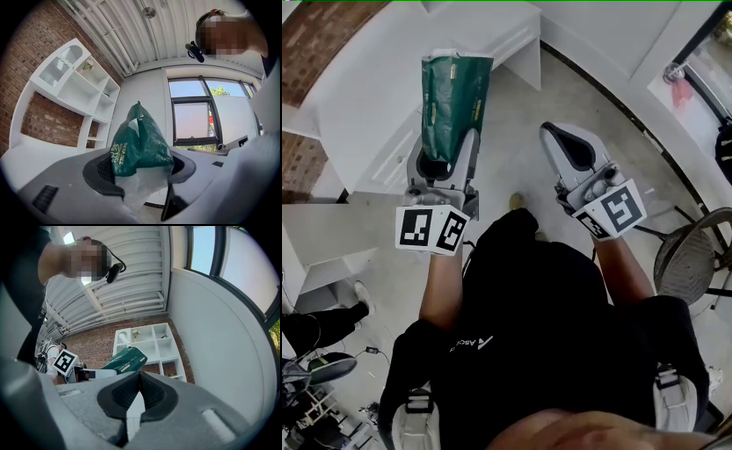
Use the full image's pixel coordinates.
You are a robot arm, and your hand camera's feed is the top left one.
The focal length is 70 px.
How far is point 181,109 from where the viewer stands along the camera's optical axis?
126.0 centimetres

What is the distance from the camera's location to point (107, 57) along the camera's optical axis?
3.767 feet

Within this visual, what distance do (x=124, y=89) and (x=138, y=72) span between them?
631 mm

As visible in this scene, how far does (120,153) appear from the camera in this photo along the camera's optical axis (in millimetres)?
69

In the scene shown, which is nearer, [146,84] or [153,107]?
[153,107]

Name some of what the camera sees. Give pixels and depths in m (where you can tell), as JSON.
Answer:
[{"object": "pack", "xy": [140, 146], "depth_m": 0.076}, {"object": "window", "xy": [193, 118]}]

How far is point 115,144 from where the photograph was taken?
3.16 inches

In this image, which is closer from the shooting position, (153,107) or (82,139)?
(82,139)

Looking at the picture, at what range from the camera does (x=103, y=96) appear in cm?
86.8

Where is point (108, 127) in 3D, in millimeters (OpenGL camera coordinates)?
(-452, -226, -881)

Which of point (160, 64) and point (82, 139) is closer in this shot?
point (82, 139)

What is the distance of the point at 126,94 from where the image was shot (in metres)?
1.524

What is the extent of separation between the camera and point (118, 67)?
1.397 m

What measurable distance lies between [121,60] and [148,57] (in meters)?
0.733

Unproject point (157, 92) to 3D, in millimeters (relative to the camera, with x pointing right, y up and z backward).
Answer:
(332, 386, -1233)

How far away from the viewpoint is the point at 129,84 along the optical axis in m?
1.638

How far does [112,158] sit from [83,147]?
2.682ft

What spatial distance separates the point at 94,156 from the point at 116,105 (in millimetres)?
1541
